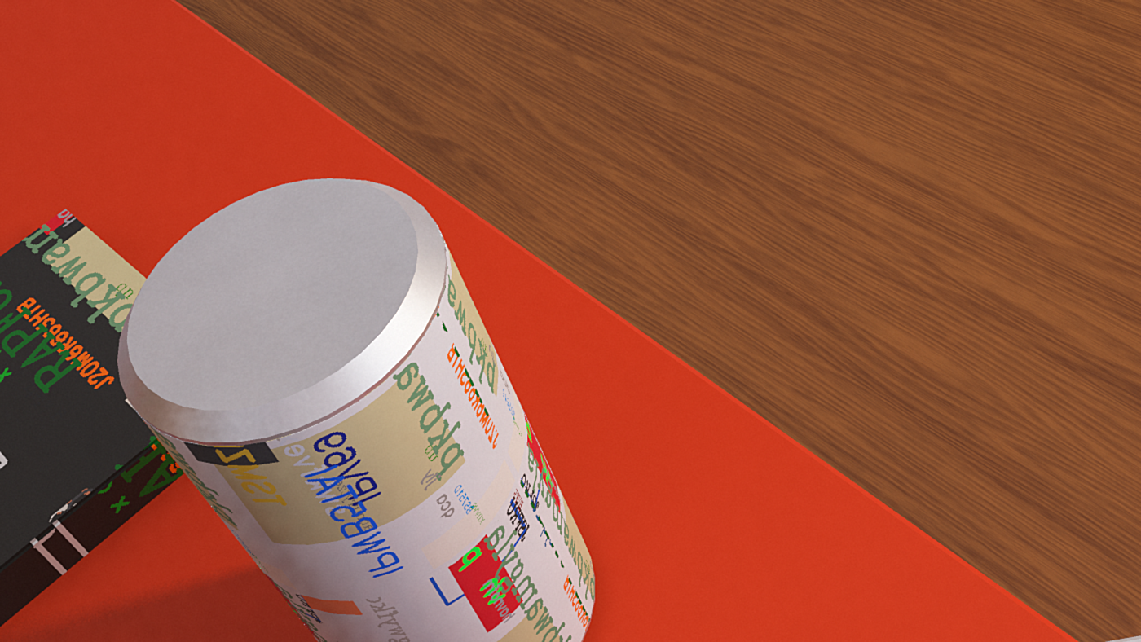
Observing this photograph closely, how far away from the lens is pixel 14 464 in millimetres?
406

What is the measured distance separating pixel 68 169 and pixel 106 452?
0.168m

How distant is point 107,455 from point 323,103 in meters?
1.224

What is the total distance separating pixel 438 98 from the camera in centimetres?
153.2

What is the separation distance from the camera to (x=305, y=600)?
0.291 m

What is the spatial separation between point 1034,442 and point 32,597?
0.830 meters

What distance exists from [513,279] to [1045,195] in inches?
35.45

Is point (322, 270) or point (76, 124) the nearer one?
point (322, 270)

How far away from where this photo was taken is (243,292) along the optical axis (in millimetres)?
266

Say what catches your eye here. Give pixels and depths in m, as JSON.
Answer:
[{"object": "can", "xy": [355, 421], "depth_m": 0.249}]

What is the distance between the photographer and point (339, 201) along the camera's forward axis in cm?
27.6

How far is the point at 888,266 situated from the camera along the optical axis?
1.209 meters

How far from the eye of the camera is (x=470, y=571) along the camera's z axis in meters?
0.289

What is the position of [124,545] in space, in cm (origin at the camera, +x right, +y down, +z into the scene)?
(-12.5, 6.3, 39.7)

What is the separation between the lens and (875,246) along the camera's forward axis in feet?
4.027

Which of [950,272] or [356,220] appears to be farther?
[950,272]

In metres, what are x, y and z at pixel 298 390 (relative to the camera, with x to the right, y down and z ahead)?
(-0.047, 0.012, 0.245)

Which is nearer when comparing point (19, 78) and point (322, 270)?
point (322, 270)
